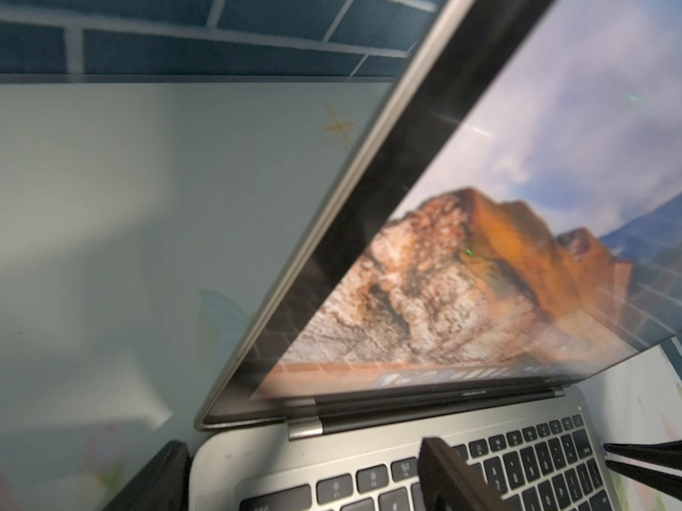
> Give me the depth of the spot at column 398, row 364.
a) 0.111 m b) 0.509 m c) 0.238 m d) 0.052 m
a
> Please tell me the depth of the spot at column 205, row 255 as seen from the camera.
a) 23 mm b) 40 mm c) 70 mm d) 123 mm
d
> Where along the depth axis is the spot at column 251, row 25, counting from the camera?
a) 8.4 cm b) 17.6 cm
b
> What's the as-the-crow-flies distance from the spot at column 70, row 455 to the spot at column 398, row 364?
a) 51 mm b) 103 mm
b
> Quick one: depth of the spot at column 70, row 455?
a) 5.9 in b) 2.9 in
b
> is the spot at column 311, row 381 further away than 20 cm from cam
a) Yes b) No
b
